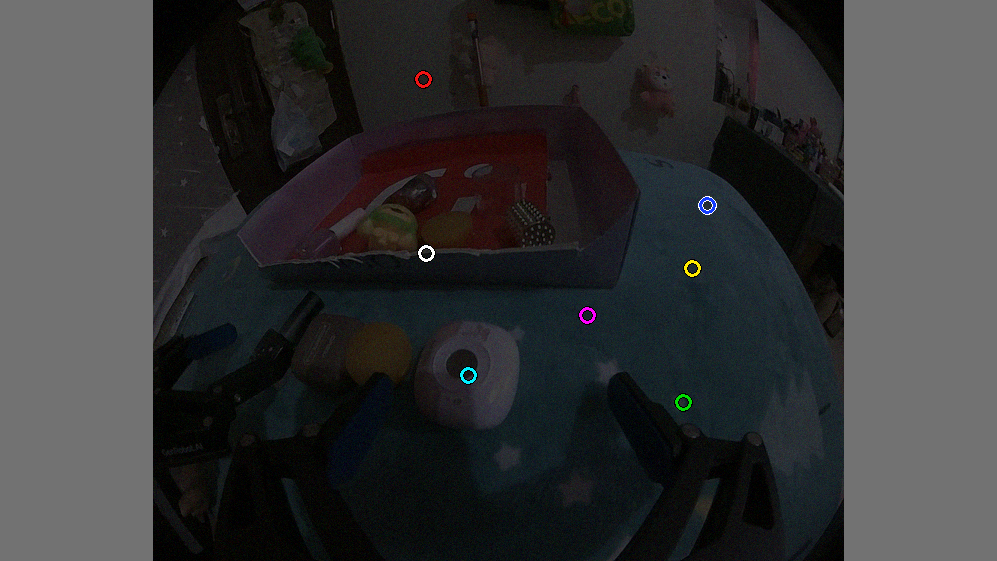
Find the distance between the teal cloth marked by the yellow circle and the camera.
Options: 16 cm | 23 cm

16 cm

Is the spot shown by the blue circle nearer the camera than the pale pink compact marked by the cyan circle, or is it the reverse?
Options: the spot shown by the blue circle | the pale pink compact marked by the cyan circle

the pale pink compact marked by the cyan circle

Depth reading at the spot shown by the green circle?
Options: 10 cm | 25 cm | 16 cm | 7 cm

10 cm

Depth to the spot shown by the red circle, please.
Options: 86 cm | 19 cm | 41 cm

86 cm

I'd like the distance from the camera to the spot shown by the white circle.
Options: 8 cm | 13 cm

13 cm

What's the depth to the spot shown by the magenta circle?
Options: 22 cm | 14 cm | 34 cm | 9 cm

14 cm

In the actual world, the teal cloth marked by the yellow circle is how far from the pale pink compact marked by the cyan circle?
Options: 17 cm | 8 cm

17 cm

